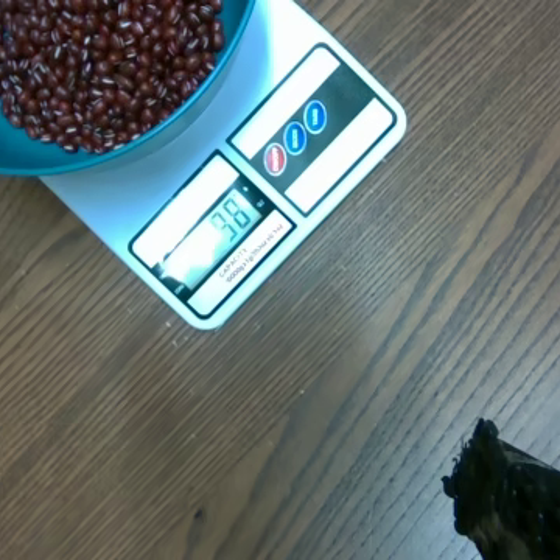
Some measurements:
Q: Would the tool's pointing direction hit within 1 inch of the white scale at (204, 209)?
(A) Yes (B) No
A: A
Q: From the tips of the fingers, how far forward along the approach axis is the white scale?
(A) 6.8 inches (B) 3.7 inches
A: A
